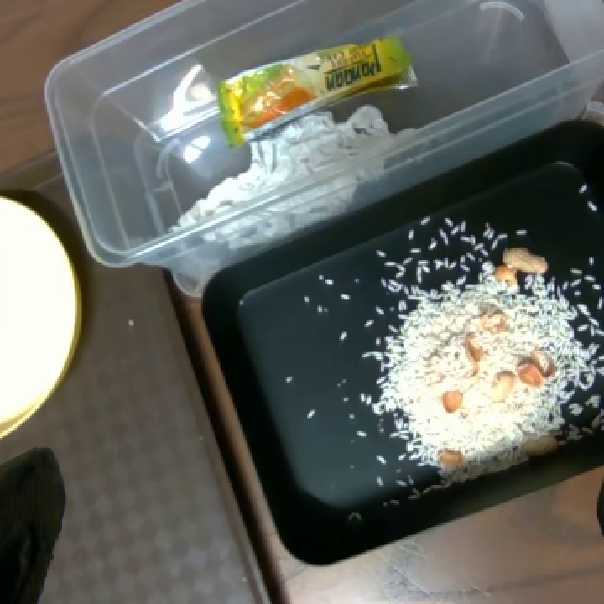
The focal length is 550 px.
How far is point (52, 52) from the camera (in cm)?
44.0
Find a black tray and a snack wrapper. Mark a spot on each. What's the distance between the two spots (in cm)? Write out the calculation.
Black tray: at (527, 187), depth ~ 35.9 cm
Snack wrapper: at (274, 93), depth ~ 36.6 cm
Offset across the image ~ 18.0 cm
Depth offset = 36.6 - 35.9 = 0.7 cm
Straight-line distance = sqrt(offset across the image**2 + depth offset**2) = sqrt(18.0**2 + 0.7**2) = 18.0 cm
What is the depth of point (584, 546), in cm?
32.3
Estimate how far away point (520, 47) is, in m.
0.378
